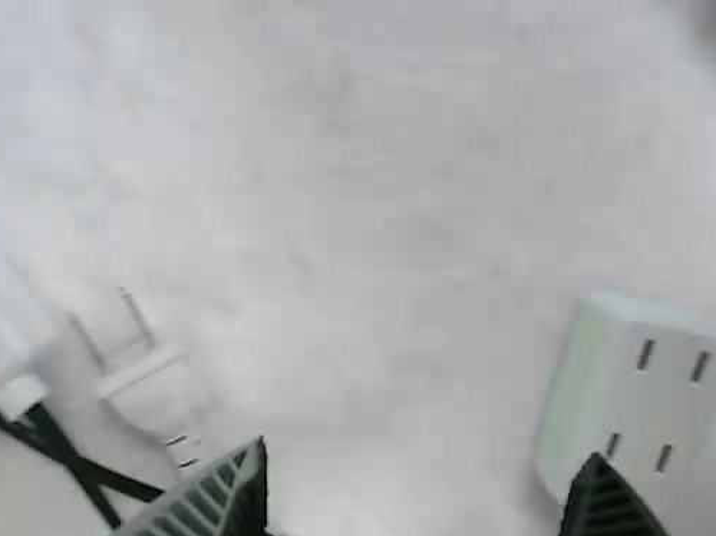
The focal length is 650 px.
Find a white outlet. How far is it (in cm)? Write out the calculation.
Location: (646, 369)
Endpoints: (554, 382), (707, 435)
Apparent size = √((707 − 554)² + (435 − 382)²) = 162 px
Actual size ≈ 4.1 cm
Depth = focal length × actual size / apparent size = 650 × 4.1 / 162 = 16.5 cm
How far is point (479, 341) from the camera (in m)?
0.15
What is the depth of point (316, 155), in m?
0.14
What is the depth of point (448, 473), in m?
0.16
